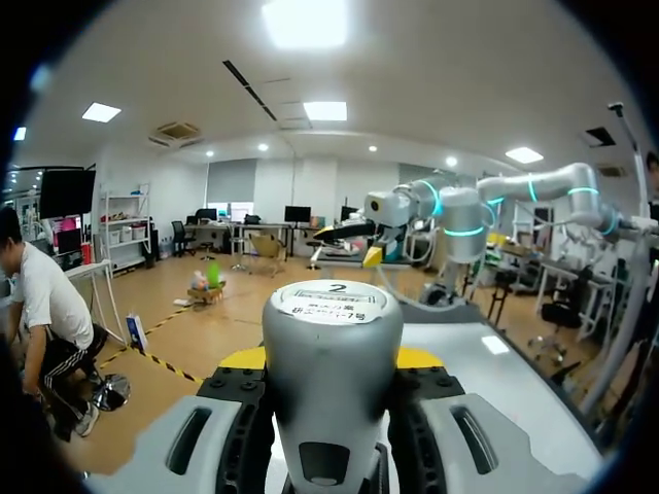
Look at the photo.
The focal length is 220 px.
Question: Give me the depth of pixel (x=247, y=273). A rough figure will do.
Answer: about 360 centimeters

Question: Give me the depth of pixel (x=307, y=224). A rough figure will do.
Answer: about 482 centimeters

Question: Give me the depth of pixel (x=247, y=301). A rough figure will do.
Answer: about 247 centimeters

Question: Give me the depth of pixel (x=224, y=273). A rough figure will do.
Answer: about 344 centimeters

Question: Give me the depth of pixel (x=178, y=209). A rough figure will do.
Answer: about 425 centimeters

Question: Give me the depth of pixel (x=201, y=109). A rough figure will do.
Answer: about 220 centimeters

